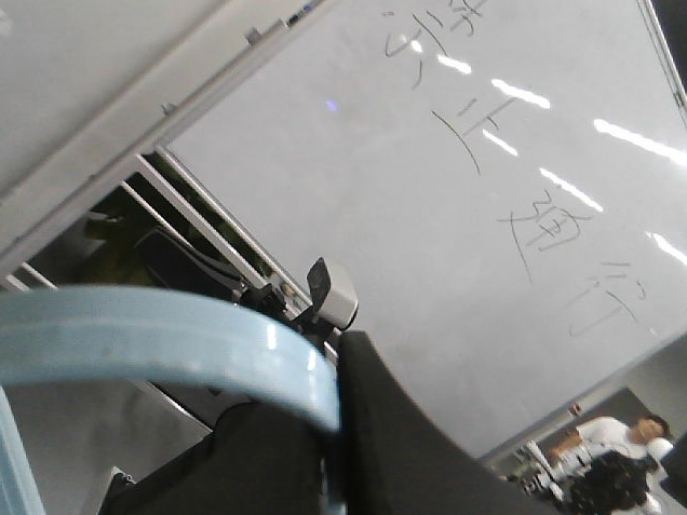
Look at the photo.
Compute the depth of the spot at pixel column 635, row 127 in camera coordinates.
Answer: approx. 43.7 in
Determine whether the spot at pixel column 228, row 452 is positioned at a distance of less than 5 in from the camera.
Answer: yes
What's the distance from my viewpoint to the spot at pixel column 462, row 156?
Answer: approx. 42.4 in
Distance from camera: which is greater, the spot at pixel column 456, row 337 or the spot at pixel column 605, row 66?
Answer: the spot at pixel column 456, row 337
